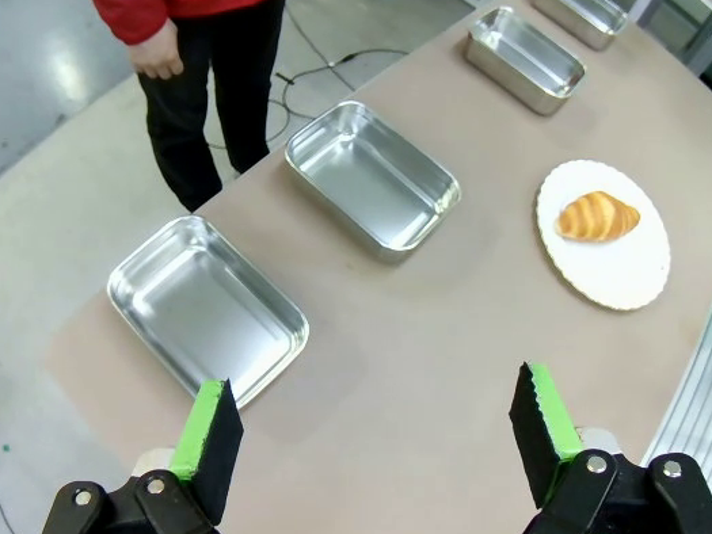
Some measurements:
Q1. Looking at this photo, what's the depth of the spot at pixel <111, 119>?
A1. 1.62 m

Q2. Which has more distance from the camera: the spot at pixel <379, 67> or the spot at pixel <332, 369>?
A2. The spot at pixel <379, 67>

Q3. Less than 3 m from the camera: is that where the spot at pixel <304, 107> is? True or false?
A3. True

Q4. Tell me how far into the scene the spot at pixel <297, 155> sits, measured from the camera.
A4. 0.55 m

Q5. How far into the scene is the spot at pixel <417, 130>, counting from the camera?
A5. 0.64 m

